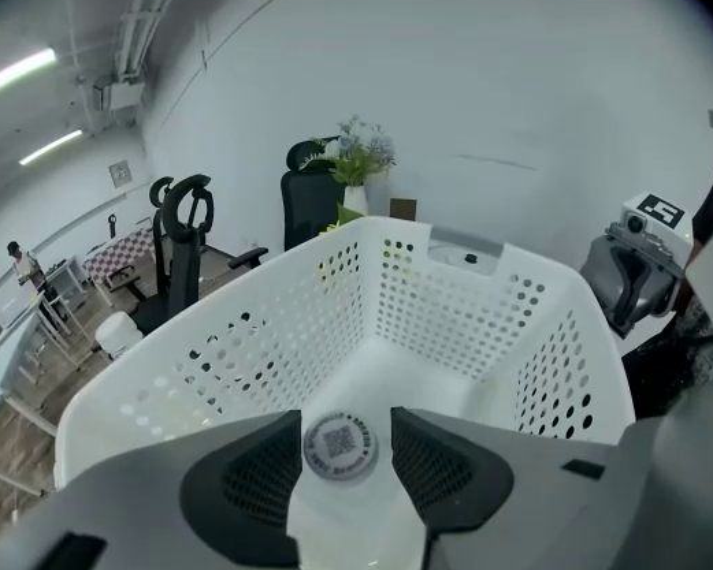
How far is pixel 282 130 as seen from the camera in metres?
1.122

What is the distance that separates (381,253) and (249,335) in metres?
0.189

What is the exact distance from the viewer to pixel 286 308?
0.618 ft

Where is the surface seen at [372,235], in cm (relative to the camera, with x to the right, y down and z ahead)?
(2.1, -6.4, 26.8)

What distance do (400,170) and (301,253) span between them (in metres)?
0.899

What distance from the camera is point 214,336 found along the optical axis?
13.1 cm

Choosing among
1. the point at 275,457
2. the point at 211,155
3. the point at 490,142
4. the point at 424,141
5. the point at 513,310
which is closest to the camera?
the point at 275,457

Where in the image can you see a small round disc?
(338, 446)

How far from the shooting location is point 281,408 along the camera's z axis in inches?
8.12

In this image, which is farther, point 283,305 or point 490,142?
point 490,142

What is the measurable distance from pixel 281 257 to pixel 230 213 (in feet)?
7.734

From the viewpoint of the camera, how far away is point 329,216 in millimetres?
1062

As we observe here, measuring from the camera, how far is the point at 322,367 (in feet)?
0.855

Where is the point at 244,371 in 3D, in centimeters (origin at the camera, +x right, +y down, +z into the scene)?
(-9.9, 7.5, 15.7)

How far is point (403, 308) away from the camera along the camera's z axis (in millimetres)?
293

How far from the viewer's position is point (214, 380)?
13.3 cm

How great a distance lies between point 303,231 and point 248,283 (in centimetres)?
109.5
